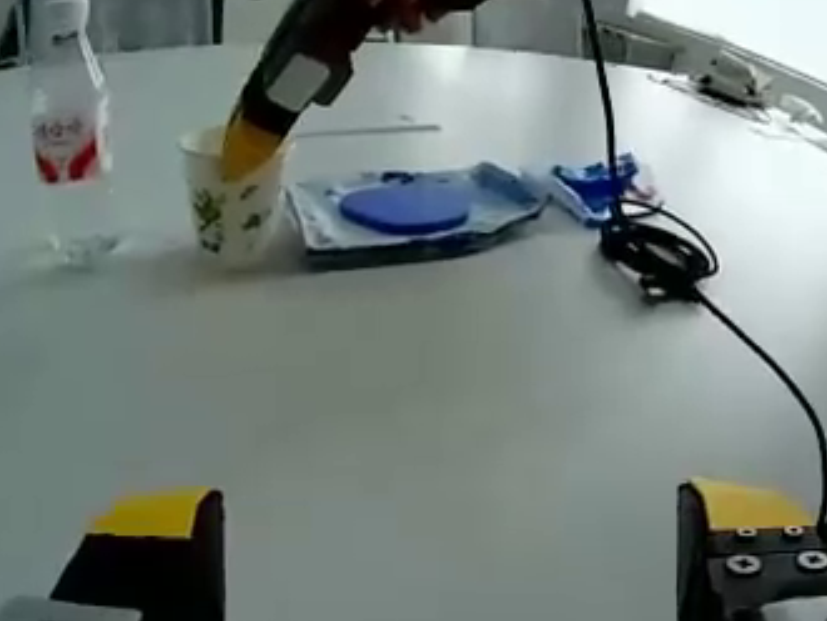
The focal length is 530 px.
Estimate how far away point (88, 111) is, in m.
0.25
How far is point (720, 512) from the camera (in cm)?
8.7
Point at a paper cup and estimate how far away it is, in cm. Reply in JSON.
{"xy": [231, 214], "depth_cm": 30.0}
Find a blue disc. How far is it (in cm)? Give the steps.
Pixel: (404, 209)
Edges: (342, 206), (469, 206)
Size in the image = 469 − 342 = 127 px
Real size ≈ 10.3 cm
Distance = focal length × real size ÷ size in the image = 530 × 10.3 ÷ 127 = 43.0 cm
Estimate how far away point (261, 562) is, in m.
0.17
